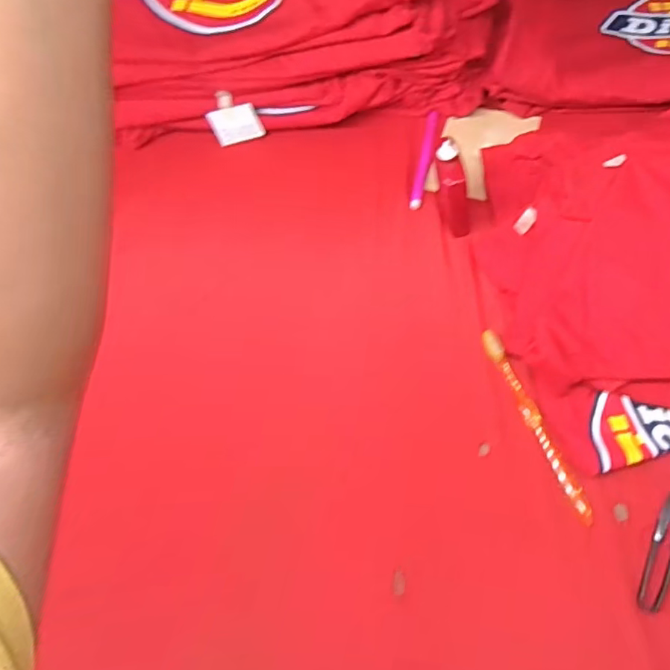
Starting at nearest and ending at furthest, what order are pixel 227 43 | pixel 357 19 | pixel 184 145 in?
pixel 357 19 < pixel 227 43 < pixel 184 145

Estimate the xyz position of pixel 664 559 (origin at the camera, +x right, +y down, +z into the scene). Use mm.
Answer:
(258, 174, 403)

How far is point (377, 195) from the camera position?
585 millimetres

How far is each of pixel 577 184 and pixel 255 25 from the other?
0.389 meters

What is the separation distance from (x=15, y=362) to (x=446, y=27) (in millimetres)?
472

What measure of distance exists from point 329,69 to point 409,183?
151 mm

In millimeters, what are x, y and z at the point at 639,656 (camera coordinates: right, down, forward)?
(226, 233, 392)

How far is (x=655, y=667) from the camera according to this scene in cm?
38.6

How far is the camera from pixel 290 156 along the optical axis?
25.17 inches

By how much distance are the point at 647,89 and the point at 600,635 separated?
1.718 ft

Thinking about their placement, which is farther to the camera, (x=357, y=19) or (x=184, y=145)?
(x=184, y=145)

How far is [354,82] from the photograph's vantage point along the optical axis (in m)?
0.573

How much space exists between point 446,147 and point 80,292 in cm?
33.7

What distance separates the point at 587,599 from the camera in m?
0.418

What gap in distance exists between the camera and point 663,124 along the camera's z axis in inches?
18.70

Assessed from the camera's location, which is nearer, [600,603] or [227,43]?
[600,603]

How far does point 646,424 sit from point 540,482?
0.103 meters

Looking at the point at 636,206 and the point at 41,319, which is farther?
the point at 636,206

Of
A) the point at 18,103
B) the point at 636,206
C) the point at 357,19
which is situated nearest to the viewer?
the point at 18,103

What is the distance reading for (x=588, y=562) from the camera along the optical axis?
422 millimetres

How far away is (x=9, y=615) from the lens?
0.593ft

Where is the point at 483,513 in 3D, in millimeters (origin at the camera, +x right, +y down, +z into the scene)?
(128, 145, 457)

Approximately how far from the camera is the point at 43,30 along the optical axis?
0.553 ft
